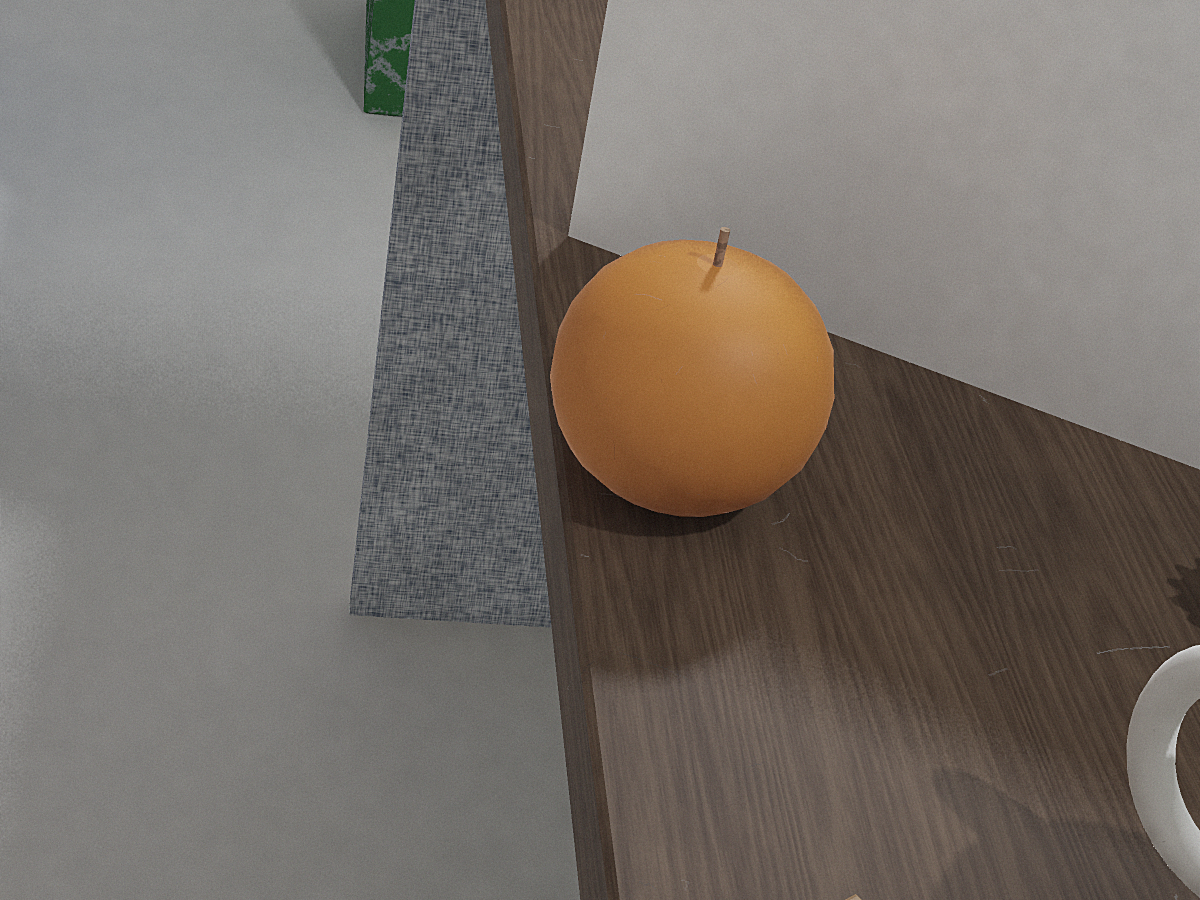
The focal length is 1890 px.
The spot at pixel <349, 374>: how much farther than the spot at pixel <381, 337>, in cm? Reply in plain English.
43.8 cm more distance.
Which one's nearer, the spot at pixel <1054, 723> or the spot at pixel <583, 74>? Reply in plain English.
Looks like the spot at pixel <1054, 723>.
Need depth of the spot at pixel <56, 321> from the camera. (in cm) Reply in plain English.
It's about 182.4 cm away.
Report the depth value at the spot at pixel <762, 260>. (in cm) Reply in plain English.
49.0 cm, roughly.
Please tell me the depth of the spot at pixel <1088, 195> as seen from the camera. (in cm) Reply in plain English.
That's 54.1 cm.
